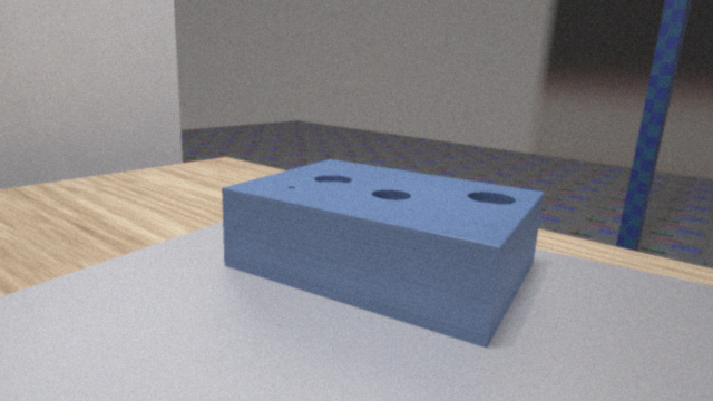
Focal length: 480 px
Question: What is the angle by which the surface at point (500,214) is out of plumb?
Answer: about 90°

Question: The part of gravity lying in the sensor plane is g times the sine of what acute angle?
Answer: about 74°

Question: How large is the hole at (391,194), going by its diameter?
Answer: about 25 millimetres

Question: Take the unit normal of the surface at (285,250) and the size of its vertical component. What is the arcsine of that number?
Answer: about 0°

